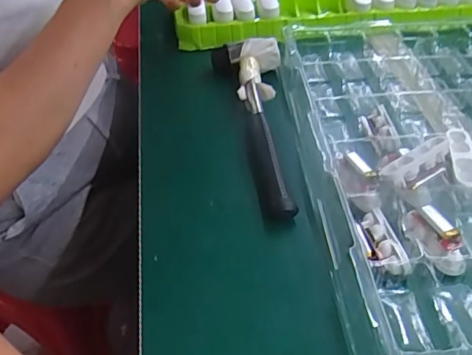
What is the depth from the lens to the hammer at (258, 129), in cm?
51.9
